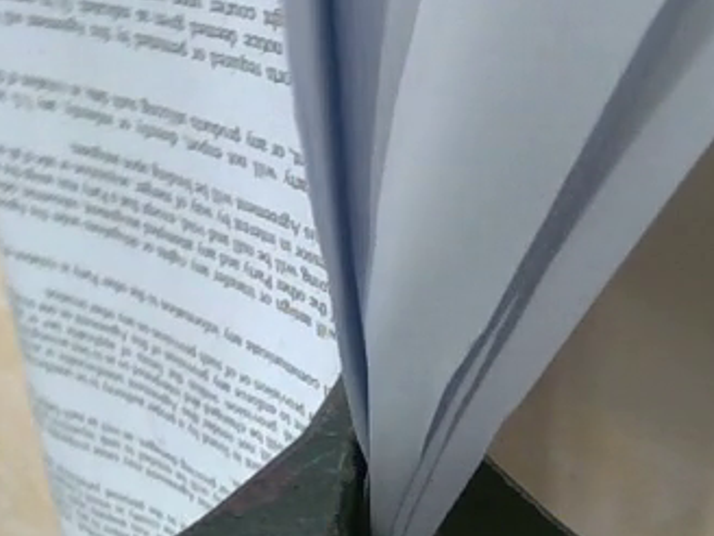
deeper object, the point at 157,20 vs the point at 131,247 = The point at 131,247
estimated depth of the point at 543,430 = 184 millimeters
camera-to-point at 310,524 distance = 83 millimeters
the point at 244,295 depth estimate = 183 millimeters
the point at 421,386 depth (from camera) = 99 millimeters
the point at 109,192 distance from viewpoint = 201 millimeters
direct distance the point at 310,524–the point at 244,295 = 103 millimeters
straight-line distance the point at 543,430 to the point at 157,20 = 107 millimeters
